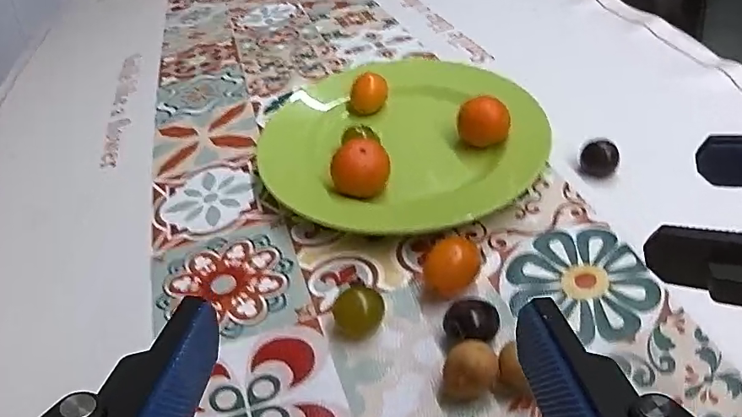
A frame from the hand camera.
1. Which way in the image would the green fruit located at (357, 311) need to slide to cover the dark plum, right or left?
Right.
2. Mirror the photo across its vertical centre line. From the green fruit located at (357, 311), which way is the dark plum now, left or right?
Left.
